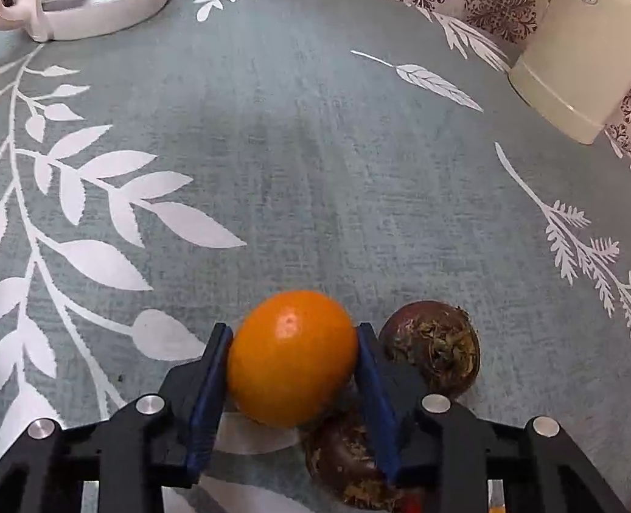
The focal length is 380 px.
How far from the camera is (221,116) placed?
19.3 centimetres

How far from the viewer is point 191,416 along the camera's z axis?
7.3 cm

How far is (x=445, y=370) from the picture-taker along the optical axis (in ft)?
0.403

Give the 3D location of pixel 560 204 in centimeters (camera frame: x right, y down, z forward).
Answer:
(17.8, -3.5, 22.7)

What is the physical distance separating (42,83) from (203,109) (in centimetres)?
12.2

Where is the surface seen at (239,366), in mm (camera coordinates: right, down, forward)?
(-21, 31, 102)

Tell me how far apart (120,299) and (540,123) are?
1.200 feet

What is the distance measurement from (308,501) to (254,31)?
1.005 feet

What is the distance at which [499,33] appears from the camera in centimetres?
47.2

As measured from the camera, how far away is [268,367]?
0.098m

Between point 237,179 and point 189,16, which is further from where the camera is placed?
point 189,16

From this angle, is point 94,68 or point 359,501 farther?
point 94,68

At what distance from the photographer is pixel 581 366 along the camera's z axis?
15.9 cm

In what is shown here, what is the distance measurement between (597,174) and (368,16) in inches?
10.92

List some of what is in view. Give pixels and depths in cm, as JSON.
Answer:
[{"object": "wrinkled brown passion fruit", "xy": [434, 345], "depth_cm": 12.5}, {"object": "smooth yellow-orange fruit", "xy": [292, 358], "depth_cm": 9.9}]

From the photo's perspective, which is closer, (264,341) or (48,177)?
(264,341)

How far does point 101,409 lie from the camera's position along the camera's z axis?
0.346 ft

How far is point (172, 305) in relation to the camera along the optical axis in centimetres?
13.3
